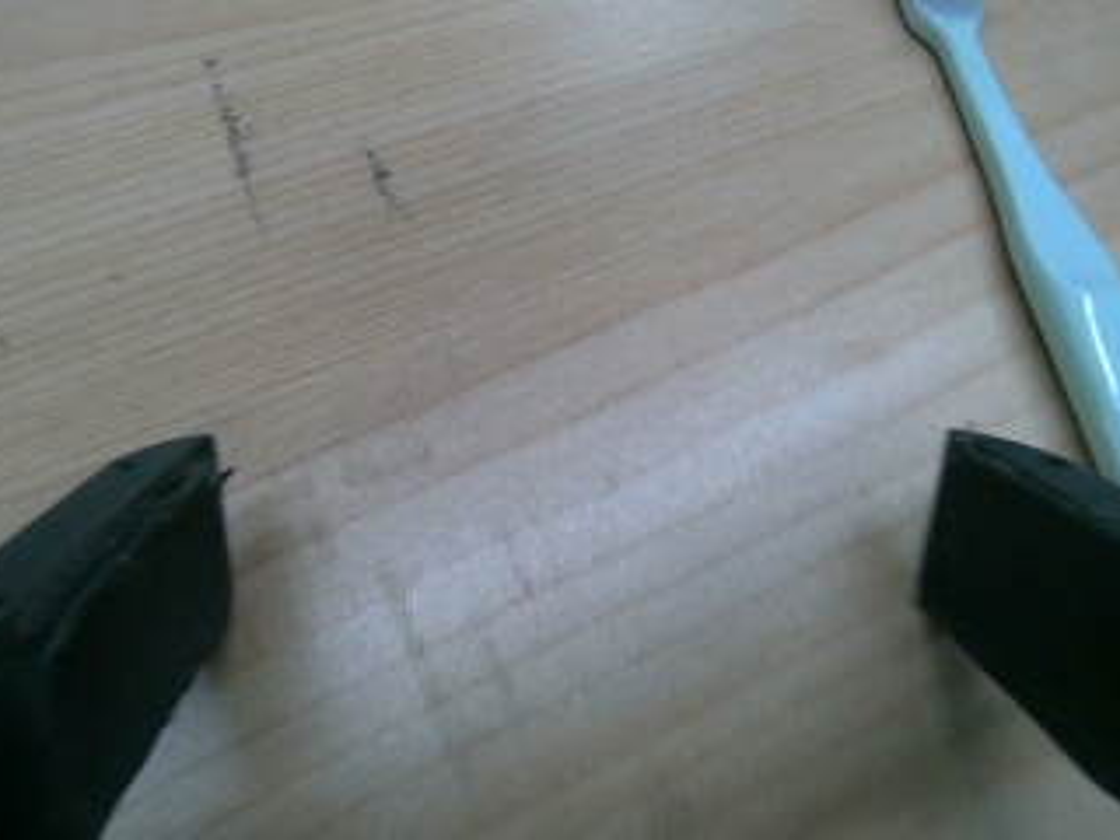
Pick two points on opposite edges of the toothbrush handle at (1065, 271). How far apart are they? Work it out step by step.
Physical size ≈ 1.3 cm
Opposite edges: (1022, 292), (1108, 252)
Size in the image = √((1108 − 1022)² + (292 − 252)²) = 95 px
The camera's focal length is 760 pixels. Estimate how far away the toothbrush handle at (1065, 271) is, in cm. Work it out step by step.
Depth = focal length × physical size / size in the image = 760 × 1.3 / 95 = 10.4 cm
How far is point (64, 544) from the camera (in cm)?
6.4
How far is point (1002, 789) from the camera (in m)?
0.087
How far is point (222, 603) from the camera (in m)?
0.092
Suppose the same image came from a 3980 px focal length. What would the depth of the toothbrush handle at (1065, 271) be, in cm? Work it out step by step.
Depth = focal length × physical size / size in the image = 3980 × 1.3 / 95 = 54.5 cm
